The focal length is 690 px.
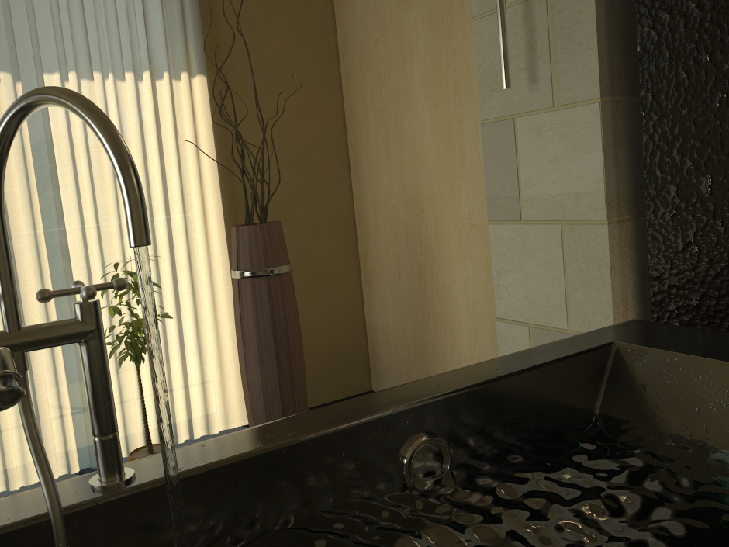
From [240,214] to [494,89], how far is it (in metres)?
1.53

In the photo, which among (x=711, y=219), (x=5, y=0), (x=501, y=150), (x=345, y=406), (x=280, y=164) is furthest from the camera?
(x=280, y=164)

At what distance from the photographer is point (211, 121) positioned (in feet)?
10.0

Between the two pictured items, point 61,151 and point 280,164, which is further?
point 280,164

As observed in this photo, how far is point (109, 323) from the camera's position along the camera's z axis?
290 centimetres

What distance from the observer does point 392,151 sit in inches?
123

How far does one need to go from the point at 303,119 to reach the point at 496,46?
1499 mm

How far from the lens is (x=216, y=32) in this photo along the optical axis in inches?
121

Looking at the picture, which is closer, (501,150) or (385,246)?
(501,150)

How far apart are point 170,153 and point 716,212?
2.21 metres

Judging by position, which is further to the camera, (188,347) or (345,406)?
(188,347)

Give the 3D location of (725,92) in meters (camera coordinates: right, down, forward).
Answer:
(0.77, -0.39, 1.46)

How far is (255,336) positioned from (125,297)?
2.64 feet

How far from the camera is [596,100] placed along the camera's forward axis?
1.73 metres

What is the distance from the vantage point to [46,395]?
9.11ft

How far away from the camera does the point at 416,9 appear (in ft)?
9.24

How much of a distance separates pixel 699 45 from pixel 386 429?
1.12m

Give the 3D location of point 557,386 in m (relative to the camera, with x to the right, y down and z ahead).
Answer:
(0.33, 0.19, 1.19)

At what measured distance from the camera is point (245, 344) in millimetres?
2474

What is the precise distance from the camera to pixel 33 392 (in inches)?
109

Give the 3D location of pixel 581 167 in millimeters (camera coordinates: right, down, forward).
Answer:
(571, -278, 1802)

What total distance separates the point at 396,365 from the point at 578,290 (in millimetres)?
1614

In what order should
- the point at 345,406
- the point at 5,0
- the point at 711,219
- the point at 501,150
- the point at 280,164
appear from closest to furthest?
1. the point at 345,406
2. the point at 711,219
3. the point at 501,150
4. the point at 5,0
5. the point at 280,164
